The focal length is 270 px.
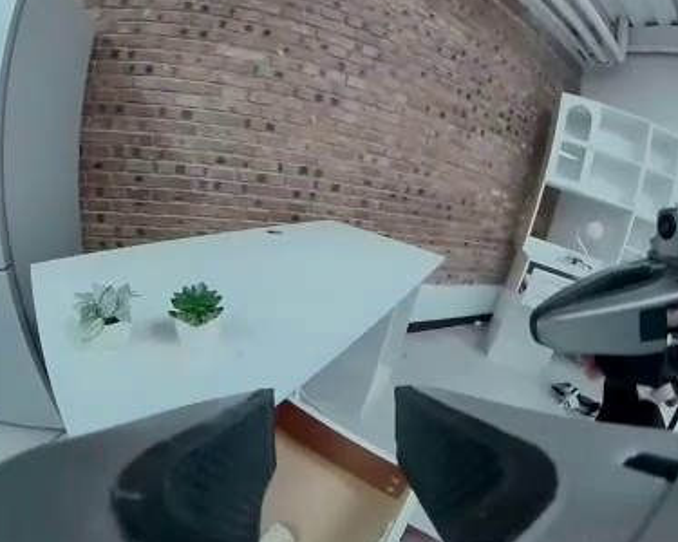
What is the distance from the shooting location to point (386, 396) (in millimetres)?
1320

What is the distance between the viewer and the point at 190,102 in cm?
95.3

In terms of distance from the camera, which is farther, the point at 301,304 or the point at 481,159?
the point at 481,159

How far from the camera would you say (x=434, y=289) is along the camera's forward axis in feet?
6.334

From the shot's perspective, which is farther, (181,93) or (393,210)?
(393,210)

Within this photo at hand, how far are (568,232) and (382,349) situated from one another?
244.5cm

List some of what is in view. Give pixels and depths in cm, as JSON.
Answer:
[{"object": "open drawer", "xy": [331, 504], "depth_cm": 39.3}]

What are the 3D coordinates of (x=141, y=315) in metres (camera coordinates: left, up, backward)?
(0.326, -0.077, -0.395)

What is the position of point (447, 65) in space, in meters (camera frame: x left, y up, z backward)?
(-0.634, 1.184, -1.289)

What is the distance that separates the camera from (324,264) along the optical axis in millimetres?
785

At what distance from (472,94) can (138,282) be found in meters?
1.929

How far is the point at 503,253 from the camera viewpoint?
214.8 centimetres

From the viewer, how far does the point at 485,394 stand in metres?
1.429

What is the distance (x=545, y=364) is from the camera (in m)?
1.643

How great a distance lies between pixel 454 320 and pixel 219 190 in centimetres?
195.4

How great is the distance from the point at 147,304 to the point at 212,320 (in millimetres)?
178

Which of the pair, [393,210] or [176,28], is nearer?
[176,28]

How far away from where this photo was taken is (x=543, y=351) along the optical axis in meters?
1.621
